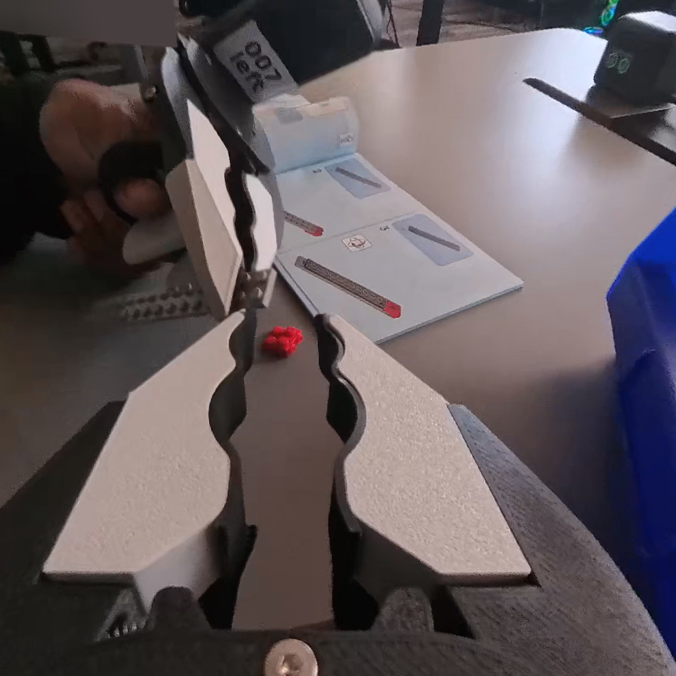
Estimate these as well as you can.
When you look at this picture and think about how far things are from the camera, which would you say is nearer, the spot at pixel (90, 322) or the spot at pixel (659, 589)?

The spot at pixel (659, 589)

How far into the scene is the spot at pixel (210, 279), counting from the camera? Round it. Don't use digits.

Seventeen centimetres

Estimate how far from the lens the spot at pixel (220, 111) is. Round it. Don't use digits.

Twenty-two centimetres

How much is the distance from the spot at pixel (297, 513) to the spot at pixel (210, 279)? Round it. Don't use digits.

Ten centimetres

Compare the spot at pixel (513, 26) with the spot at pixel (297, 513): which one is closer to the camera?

The spot at pixel (297, 513)

